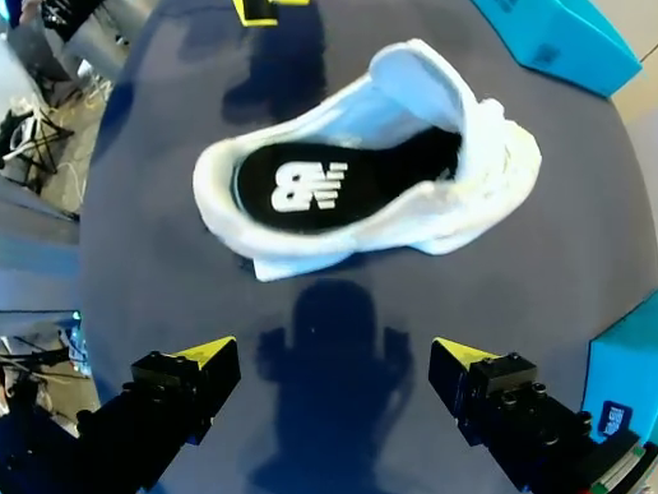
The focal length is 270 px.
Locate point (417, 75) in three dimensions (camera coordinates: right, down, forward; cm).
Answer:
(4.2, -8.3, 10.6)

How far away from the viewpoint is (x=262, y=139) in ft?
0.497

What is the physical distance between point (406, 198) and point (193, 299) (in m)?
0.209

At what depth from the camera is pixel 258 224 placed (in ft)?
0.464

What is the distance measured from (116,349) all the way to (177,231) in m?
0.164

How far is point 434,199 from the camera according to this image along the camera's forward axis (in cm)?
12.2

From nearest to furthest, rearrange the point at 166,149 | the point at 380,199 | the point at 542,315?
the point at 380,199
the point at 542,315
the point at 166,149

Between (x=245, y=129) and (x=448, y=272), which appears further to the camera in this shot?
(x=245, y=129)

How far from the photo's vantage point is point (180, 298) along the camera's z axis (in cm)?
22.7

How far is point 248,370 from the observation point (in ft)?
0.712

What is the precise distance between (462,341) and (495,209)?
0.124 m

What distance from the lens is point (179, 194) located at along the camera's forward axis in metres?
0.241

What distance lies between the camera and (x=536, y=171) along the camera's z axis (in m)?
0.178

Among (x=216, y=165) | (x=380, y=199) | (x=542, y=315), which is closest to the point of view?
(x=216, y=165)

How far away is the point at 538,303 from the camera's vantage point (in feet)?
0.707

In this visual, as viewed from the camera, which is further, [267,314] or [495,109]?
[267,314]

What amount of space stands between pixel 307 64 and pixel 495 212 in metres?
0.254

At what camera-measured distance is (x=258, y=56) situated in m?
0.264

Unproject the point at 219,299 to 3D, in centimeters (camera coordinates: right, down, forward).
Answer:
(-9.9, 4.7, 22.6)

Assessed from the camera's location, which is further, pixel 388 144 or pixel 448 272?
pixel 448 272

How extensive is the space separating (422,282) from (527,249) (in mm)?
127

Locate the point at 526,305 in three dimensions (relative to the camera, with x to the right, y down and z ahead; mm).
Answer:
(201, 61, 216)

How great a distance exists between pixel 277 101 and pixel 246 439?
1.145ft
